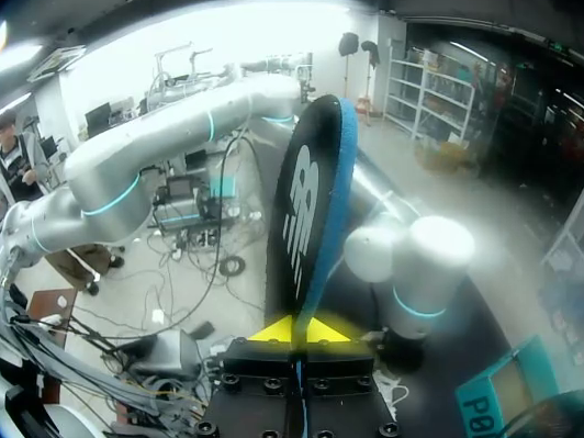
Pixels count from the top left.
1. In three-dimensional space, how far apart are the spot at (375, 80) and the spot at (349, 92)? Report lengths in meters.
0.69 m.
2. Estimate, in the real 3D scene, the distance from the spot at (175, 199) to the spot at (152, 383). Report lengths in meters.
1.48 m.
3. Find the real distance, not the image one, between the spot at (430, 52) and the spot at (143, 86). Report lengths in meters.
5.45 m.
4. What is the distance between the camera and the spot at (401, 135)? Report lengths in meters.
3.96 m.
